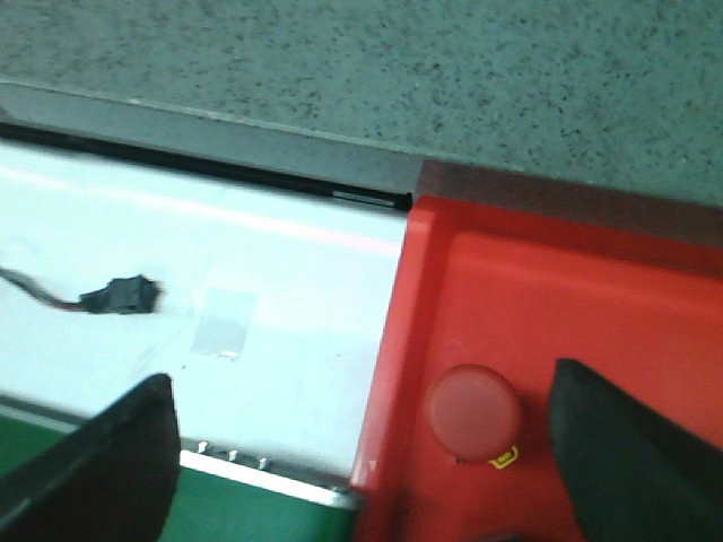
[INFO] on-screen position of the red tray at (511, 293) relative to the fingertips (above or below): Above.
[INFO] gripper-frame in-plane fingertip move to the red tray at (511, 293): Right 8.0 cm / down 5.5 cm.
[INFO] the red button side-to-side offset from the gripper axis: Right 4.1 cm.
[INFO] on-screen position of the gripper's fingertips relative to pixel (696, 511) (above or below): Above.
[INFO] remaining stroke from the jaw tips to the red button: 8.7 cm.
